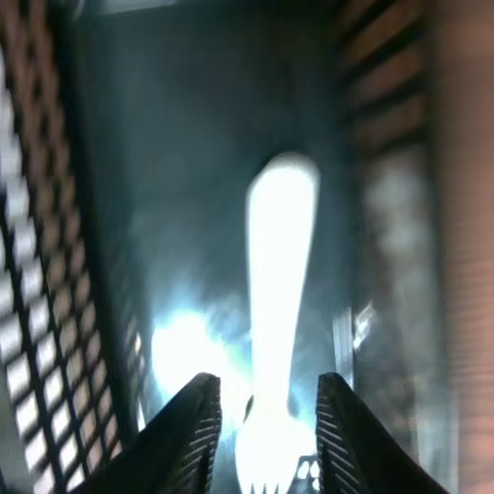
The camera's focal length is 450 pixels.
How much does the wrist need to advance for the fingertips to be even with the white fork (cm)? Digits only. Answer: 7.8
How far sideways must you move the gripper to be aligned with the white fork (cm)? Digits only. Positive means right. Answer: 0.4
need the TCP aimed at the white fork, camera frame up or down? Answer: down
